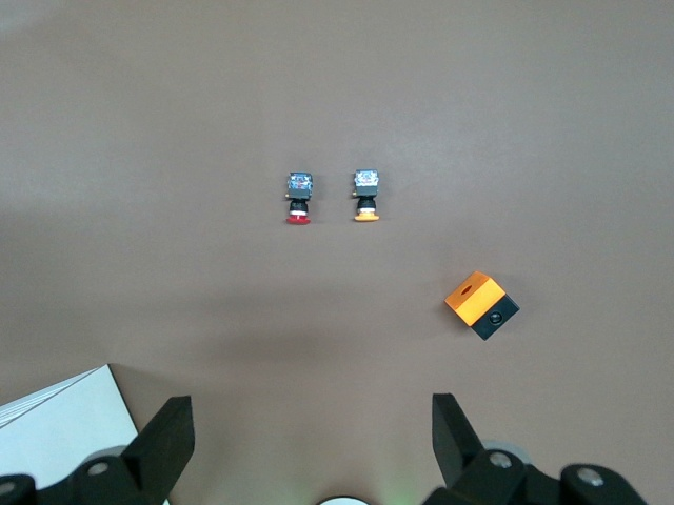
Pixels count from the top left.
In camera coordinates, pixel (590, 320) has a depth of 66.5cm.
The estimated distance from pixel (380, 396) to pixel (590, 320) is 36.9cm.
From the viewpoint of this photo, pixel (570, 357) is 67.4cm away.
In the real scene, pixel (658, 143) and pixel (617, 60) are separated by 14.4cm, point to point.
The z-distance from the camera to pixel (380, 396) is 69.4cm.
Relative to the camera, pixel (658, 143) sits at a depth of 63.0cm.
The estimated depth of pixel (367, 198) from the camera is 63.7cm.
